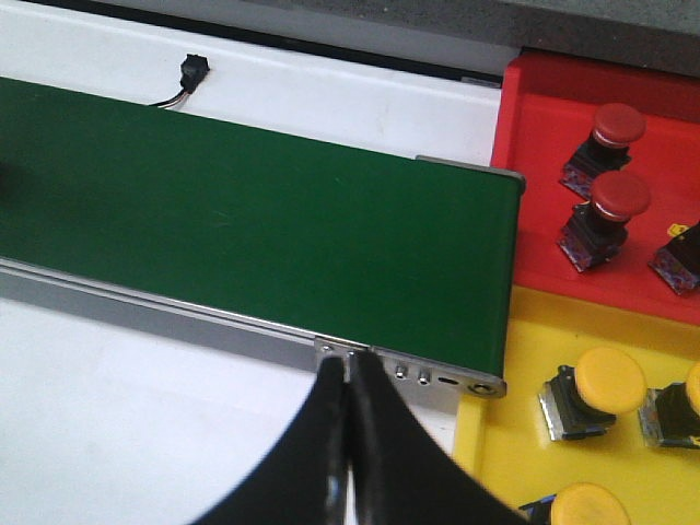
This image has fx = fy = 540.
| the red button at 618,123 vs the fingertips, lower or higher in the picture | higher |
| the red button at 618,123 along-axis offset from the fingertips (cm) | 31 |
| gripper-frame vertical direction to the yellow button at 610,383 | down |
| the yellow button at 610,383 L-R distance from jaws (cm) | right by 14 |
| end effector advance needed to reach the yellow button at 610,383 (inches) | 6 |
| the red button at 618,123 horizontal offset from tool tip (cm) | right by 19 |
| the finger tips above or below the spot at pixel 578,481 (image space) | above |
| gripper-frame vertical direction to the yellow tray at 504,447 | down |
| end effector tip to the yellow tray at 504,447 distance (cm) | 27 |
